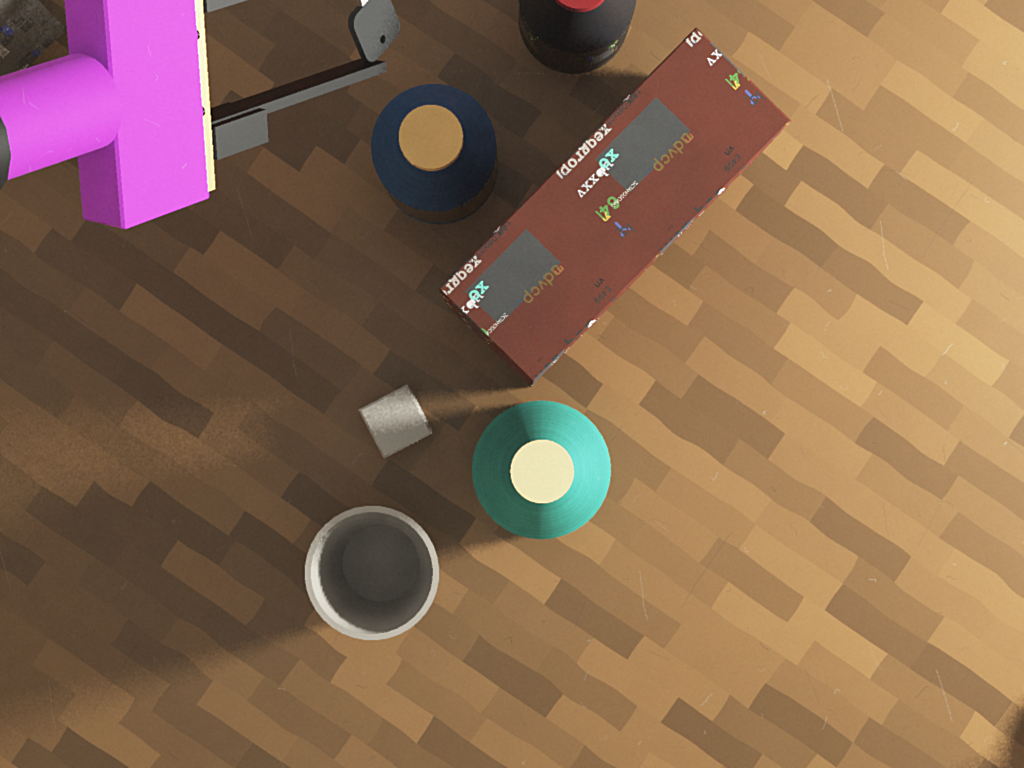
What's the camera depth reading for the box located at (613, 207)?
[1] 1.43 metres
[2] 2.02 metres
[1] 1.43 metres
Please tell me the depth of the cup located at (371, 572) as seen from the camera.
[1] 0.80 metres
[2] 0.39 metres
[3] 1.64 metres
[3] 1.64 metres
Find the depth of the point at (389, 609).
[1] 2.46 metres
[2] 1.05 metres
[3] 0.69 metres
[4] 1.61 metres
[4] 1.61 metres
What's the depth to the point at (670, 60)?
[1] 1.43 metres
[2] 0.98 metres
[1] 1.43 metres
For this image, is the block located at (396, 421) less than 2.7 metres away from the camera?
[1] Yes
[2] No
[1] Yes
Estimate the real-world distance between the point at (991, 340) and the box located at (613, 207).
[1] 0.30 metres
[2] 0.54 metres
[1] 0.30 metres
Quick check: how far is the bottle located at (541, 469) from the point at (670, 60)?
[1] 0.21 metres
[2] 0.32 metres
[1] 0.21 metres
